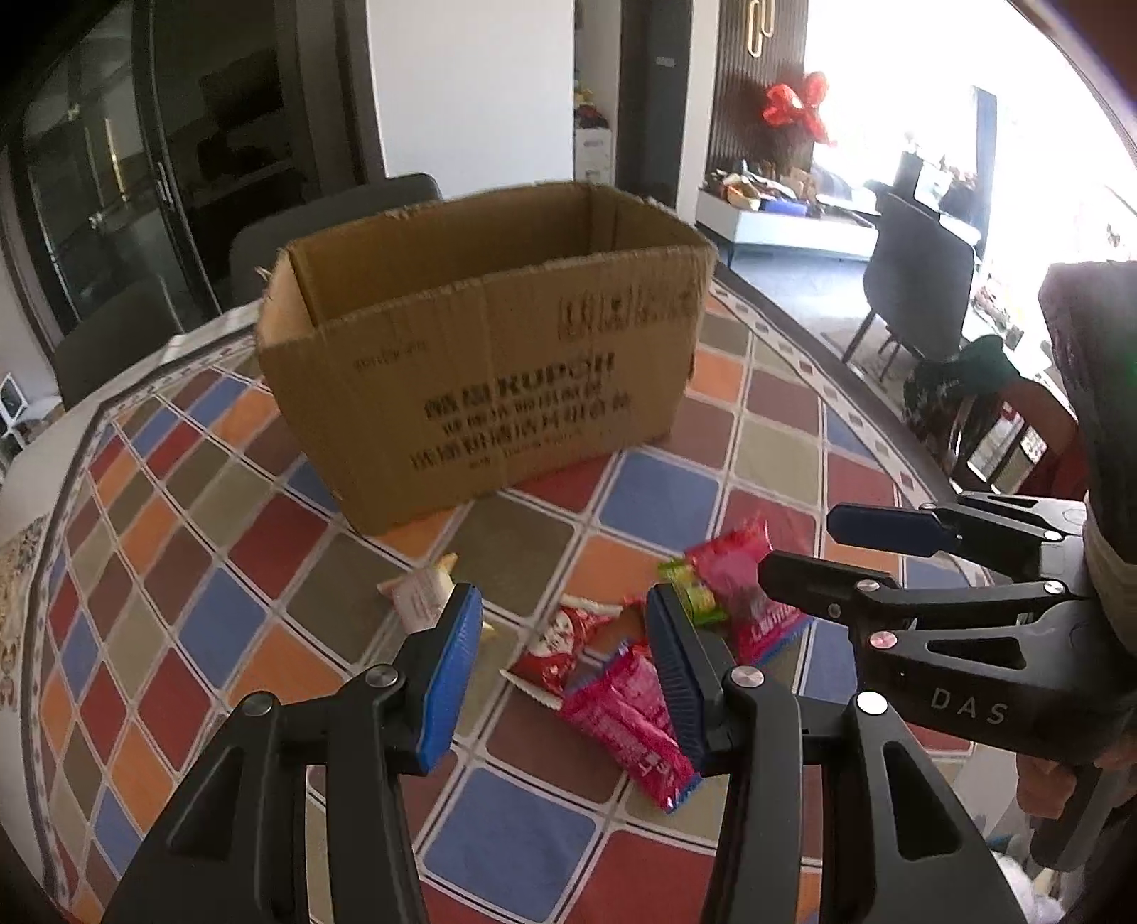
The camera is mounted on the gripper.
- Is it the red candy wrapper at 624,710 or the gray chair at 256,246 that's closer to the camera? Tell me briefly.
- Closer: the red candy wrapper
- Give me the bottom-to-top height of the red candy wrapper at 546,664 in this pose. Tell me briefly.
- It's 2.0 cm tall.
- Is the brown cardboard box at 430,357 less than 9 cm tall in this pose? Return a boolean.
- False
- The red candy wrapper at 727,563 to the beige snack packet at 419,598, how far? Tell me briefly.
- Roughly 16.2 cm in a straight line.
